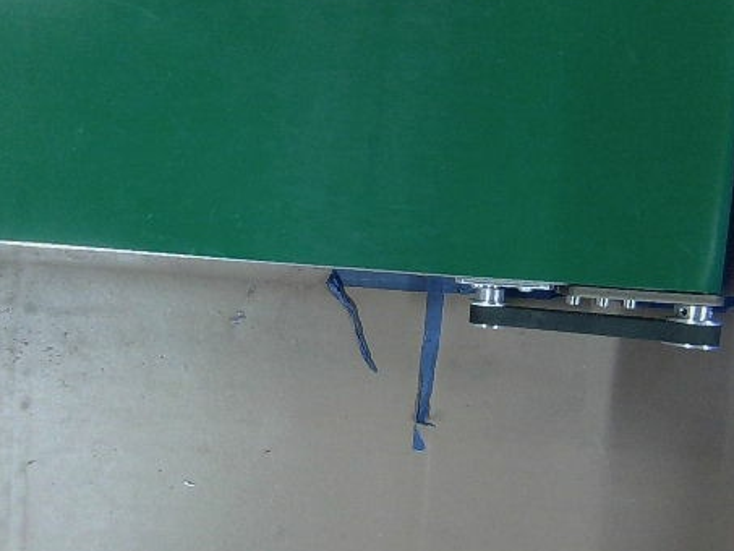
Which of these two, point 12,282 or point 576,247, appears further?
point 12,282

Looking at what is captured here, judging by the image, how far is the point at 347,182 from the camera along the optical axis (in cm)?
38.1

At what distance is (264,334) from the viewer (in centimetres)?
45.4

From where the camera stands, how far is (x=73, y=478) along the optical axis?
0.454 meters

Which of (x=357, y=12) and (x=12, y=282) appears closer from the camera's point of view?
(x=357, y=12)

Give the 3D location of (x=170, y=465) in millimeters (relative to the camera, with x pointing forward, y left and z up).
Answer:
(455, 121, -118)

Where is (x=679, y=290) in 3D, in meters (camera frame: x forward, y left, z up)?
(0.385, -0.156, -0.008)

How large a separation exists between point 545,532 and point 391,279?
0.183 metres

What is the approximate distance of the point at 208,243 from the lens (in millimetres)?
378

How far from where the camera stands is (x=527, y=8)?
0.380 meters

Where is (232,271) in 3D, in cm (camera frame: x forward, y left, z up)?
(45.2, 8.1, 0.2)

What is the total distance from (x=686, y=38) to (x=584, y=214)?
0.098 metres

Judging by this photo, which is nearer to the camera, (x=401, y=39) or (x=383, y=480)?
(x=401, y=39)

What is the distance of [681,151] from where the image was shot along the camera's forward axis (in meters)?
0.385

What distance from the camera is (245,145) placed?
37.8 cm

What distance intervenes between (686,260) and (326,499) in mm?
246

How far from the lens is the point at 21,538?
454 millimetres

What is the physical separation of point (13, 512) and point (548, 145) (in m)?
0.383

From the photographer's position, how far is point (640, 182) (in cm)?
38.5

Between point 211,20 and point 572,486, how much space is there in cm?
33.7

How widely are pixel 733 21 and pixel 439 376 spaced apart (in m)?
0.240
